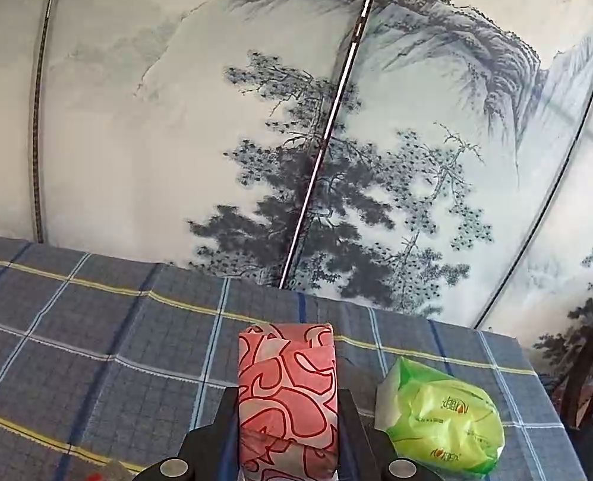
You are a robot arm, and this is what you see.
In terms of depth, which comes first from the camera: the painted screen seen at (284,110) or the green packet seen at (439,418)? Tell me briefly. Answer: Going with the green packet.
In terms of depth, which comes first from the camera: the spot at (116,209) or the spot at (481,29)? Tell me briefly. Answer: Going with the spot at (481,29).
In terms of depth, which comes first from the camera: the spot at (274,59) or the spot at (36,237)? Tell me briefly. Answer: Going with the spot at (274,59).
